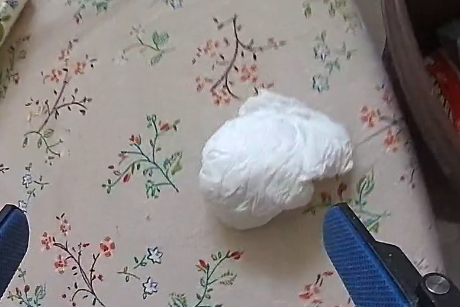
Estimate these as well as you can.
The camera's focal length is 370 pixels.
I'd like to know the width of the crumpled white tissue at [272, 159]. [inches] Probably around 2.8in.
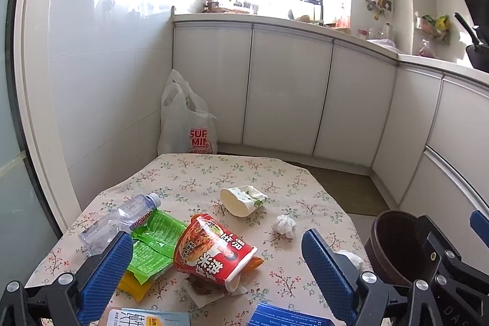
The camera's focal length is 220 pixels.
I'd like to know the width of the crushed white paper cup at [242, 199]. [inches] Probably around 3.7in.
